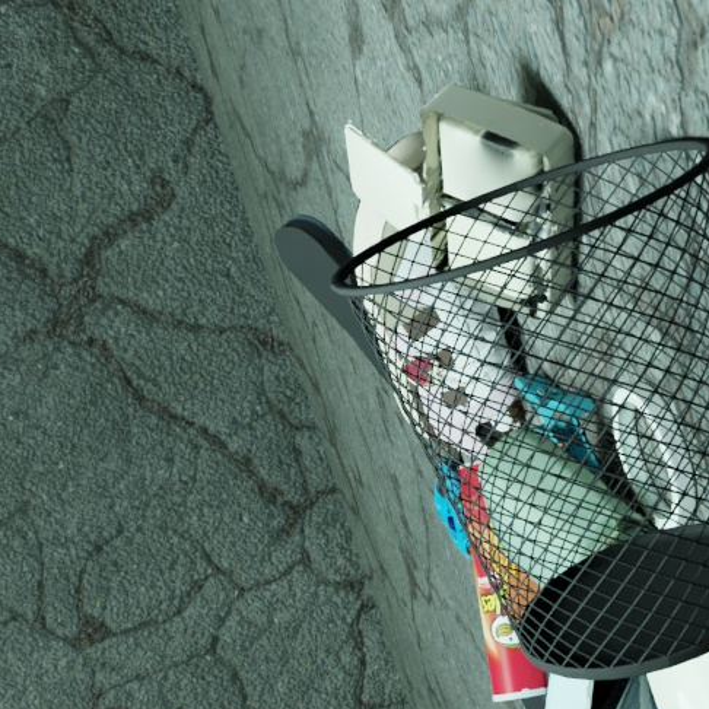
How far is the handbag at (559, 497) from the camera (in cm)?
89.3
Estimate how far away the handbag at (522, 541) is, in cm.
109.7
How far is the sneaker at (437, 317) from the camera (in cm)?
104.3
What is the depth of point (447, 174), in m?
0.83
